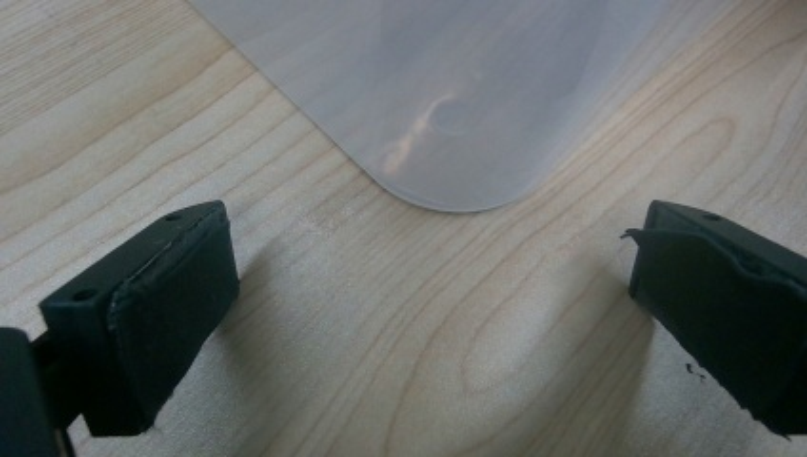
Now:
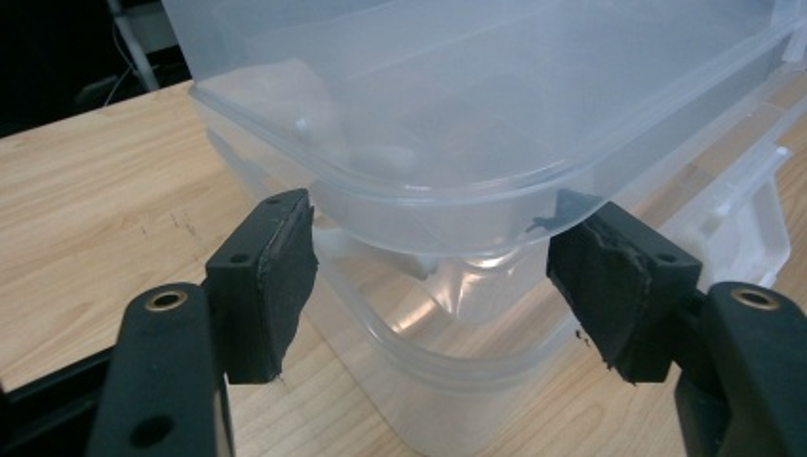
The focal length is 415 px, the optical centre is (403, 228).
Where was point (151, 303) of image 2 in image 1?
on the gripper
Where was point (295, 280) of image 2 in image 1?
on the gripper
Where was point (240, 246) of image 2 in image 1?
on the gripper
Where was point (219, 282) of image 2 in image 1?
on the gripper
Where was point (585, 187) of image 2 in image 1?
moved
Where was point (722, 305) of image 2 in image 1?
on the gripper
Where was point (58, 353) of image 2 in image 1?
out of view
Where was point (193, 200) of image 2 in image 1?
out of view
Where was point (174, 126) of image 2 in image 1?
out of view
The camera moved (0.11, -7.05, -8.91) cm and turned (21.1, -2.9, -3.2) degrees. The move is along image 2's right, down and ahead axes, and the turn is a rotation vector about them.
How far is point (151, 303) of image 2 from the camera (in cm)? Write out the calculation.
In image 1: it moves with the camera, so can't triangulate
Estimated depth ≈ 7.0 cm
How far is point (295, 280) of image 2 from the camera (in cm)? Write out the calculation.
In image 1: it moves with the camera, so can't triangulate
Estimated depth ≈ 9.3 cm
